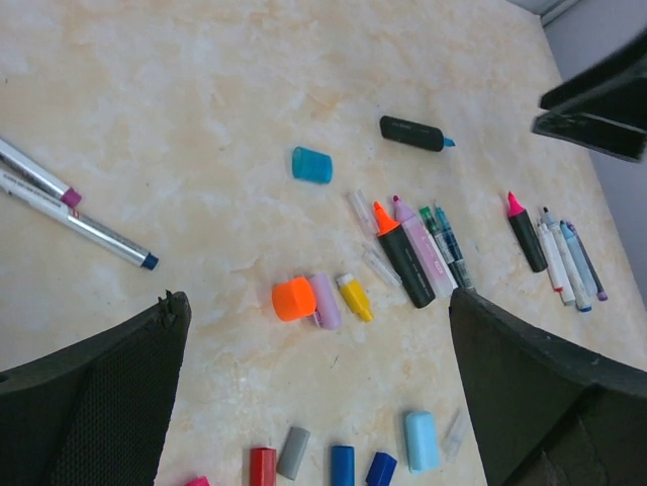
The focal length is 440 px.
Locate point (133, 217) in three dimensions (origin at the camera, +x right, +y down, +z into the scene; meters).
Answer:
(-0.119, -0.016, 0.273)

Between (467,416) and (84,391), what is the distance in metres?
0.372

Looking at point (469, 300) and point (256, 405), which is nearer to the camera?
point (469, 300)

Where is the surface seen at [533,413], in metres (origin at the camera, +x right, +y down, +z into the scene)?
(0.043, 0.035, 0.089)

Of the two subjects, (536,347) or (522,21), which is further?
(522,21)

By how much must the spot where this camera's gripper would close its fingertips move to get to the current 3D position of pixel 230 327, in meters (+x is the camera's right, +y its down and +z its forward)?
(-0.061, 0.036, 0.139)

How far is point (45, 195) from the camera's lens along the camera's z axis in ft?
0.792

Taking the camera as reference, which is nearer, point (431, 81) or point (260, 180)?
point (260, 180)

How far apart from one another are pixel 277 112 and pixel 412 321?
212 millimetres

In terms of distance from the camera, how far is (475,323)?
12.3 cm

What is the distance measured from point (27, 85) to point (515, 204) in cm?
47.7

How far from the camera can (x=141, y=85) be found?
301 mm

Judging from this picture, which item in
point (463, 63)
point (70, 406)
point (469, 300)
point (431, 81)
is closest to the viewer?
point (70, 406)

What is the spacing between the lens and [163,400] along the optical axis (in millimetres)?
122

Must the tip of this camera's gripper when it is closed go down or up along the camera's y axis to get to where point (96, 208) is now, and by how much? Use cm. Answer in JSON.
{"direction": "up", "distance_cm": 4.0}

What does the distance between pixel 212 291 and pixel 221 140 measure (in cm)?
11.4

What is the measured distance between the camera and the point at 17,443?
0.064 m

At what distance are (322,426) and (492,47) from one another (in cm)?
57.7

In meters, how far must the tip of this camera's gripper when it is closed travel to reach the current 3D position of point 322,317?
0.165

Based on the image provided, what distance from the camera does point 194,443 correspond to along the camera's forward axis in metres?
0.256

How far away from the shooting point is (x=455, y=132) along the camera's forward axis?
19.90 inches

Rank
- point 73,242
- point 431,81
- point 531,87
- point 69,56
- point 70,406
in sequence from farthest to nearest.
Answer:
1. point 531,87
2. point 431,81
3. point 69,56
4. point 73,242
5. point 70,406

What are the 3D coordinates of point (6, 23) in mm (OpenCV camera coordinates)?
(-193, -133, 263)

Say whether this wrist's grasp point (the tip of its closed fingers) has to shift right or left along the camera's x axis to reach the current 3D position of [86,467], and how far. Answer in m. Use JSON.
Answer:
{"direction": "left", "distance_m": 0.045}

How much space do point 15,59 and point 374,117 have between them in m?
0.293

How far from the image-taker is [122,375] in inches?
3.84

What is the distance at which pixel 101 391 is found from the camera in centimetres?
8.8
